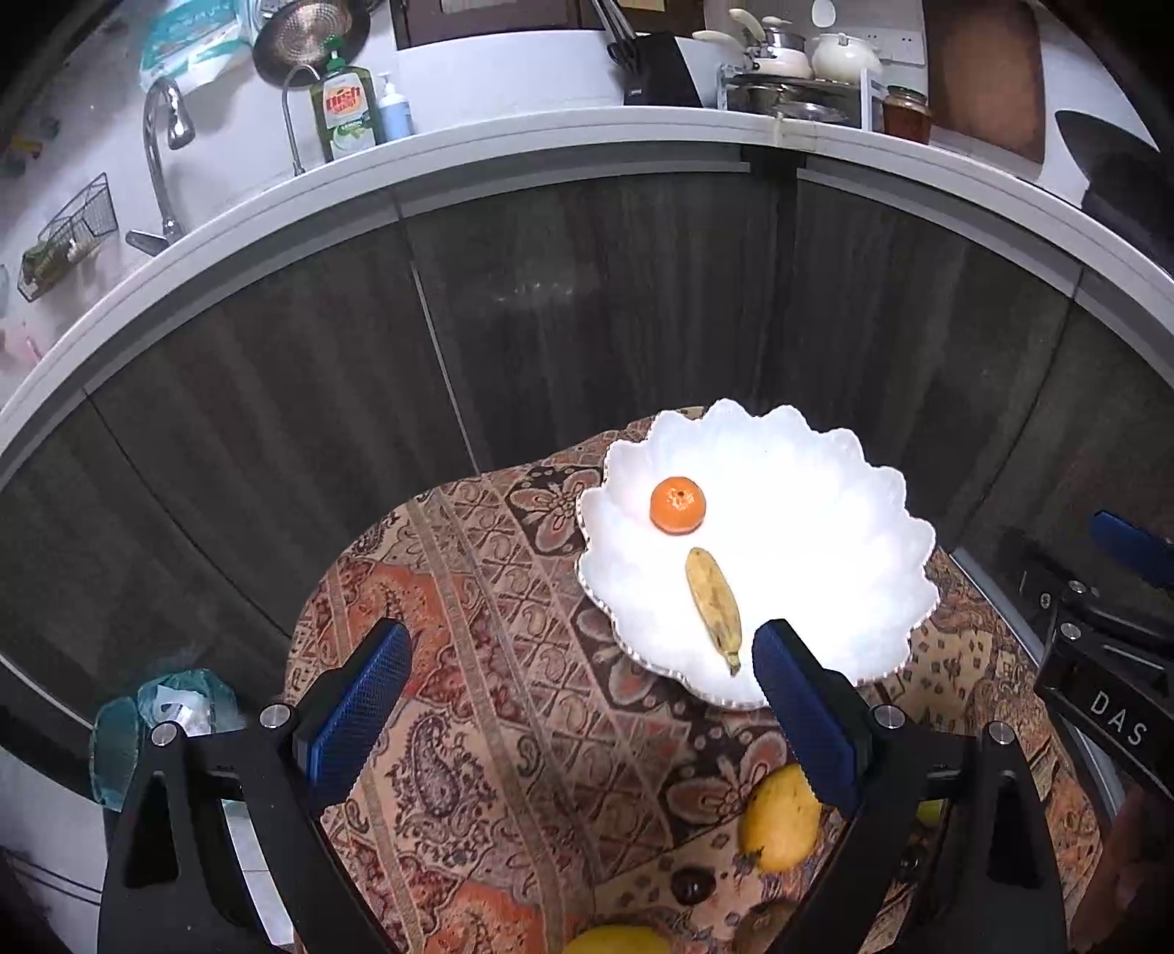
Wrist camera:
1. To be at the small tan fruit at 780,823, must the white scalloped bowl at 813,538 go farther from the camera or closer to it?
Closer
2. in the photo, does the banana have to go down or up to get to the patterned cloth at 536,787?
Down
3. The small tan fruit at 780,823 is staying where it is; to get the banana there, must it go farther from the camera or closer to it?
Closer
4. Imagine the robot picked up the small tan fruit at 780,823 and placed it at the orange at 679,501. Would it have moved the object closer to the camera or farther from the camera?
Farther
